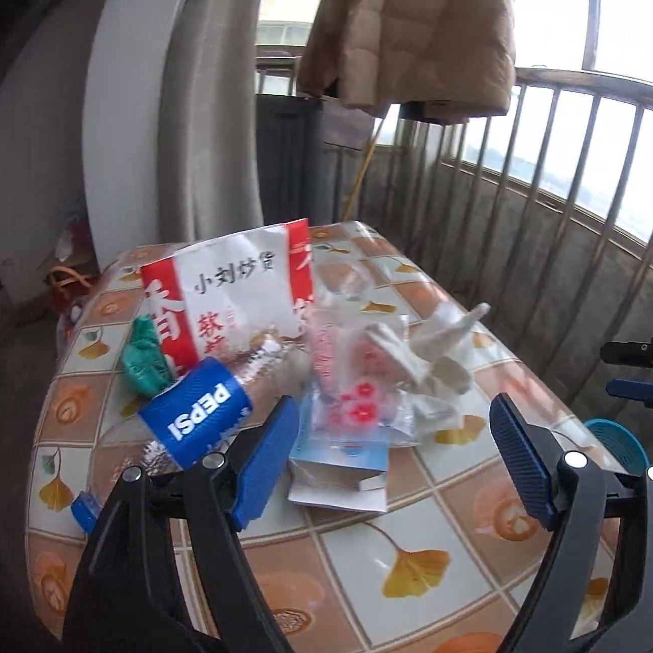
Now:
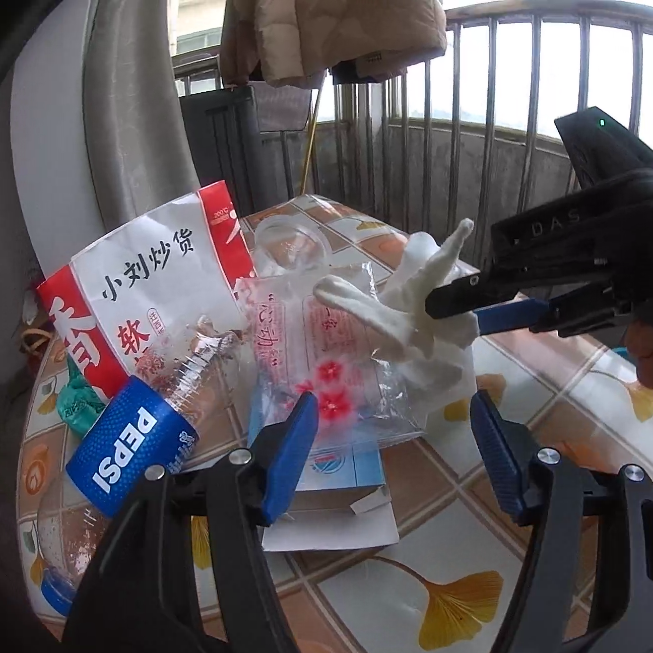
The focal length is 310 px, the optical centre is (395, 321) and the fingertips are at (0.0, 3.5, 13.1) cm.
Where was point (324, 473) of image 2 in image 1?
[347, 456]
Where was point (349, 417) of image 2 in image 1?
[373, 423]
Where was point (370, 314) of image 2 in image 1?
[400, 356]
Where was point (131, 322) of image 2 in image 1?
[211, 313]
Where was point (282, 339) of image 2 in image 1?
[334, 359]
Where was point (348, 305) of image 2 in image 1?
[387, 347]
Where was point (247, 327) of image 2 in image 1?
[297, 336]
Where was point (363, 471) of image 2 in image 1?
[375, 460]
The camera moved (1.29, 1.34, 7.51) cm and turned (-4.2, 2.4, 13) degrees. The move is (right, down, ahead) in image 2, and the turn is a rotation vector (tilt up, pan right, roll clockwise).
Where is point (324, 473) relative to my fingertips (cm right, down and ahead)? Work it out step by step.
Same point in image 1: (347, 456)
Lens distortion: too large to triangulate
Estimated depth ≈ 13.0 cm
Right of the camera ≈ -3.3 cm
Down from the camera ≈ 7.2 cm
From the fingertips = (right, down, depth) - fingertips = (-3.3, 7.2, 13.0) - (0.0, 3.5, 13.1) = (-3.3, 3.7, -0.1) cm
Is that point where the fingertips would close? no
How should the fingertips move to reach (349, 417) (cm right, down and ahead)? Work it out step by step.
Same point in image 1: (373, 423)
Lens distortion: too large to triangulate
Estimated depth ≈ 14.2 cm
Right of the camera ≈ -2.2 cm
Down from the camera ≈ 4.6 cm
From the fingertips = (right, down, depth) - fingertips = (-2.2, 4.6, 14.2) - (0.0, 3.5, 13.1) = (-2.2, 1.1, 1.1) cm
Is that point where the fingertips would close? maybe
